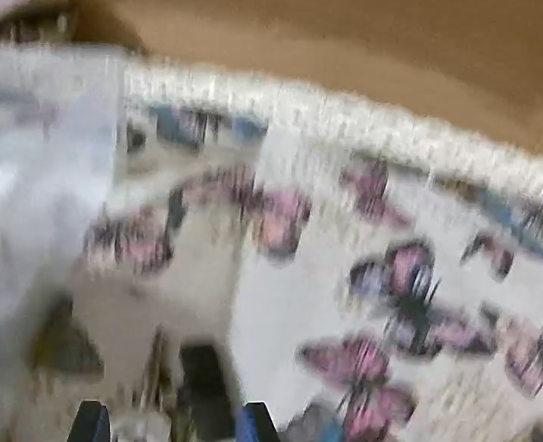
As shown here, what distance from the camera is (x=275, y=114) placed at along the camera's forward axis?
32.3 centimetres

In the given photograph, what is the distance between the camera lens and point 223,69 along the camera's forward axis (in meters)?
0.398

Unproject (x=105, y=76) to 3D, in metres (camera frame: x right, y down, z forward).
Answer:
(-0.079, -0.075, 0.218)

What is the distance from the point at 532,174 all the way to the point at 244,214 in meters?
0.221

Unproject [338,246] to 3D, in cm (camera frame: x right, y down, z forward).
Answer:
(3.5, 1.2, 24.6)

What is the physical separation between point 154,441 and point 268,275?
98 millimetres

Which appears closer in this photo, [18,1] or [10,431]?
[10,431]

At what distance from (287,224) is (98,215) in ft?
0.327

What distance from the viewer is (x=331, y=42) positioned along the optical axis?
371mm

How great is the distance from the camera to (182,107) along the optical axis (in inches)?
12.36

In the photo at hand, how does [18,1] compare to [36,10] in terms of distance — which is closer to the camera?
[18,1]

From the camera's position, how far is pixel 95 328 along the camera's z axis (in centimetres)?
18.2

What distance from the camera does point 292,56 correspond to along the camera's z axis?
15.10 inches

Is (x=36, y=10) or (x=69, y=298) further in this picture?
(x=36, y=10)

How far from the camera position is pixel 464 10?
0.330 meters

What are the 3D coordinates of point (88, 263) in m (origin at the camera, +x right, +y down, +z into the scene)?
(-0.086, 0.019, 0.208)

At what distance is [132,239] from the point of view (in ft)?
0.735

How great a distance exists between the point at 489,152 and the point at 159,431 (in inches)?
11.44

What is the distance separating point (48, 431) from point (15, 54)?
0.618 ft

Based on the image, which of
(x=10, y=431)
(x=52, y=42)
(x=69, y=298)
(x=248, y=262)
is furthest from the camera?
(x=52, y=42)

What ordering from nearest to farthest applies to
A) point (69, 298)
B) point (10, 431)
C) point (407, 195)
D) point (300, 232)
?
point (10, 431)
point (69, 298)
point (300, 232)
point (407, 195)

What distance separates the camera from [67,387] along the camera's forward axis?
15.9 centimetres

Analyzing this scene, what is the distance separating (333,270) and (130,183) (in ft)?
0.398
